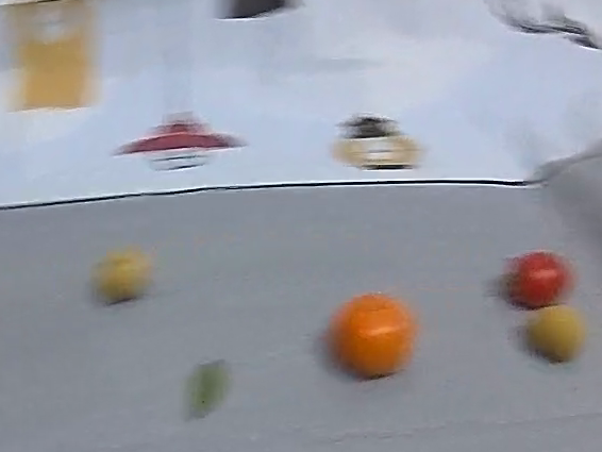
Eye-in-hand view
(1) Of the red tomato at column 537, row 277 or the orange at column 371, row 334, which one would someone be wrong to call the one on the right in this photo?
Solution: the orange
(2) After a horizontal flip of the picture, would the orange at column 371, row 334 sit further to the right or left than the red tomato at column 537, row 277?
Solution: right
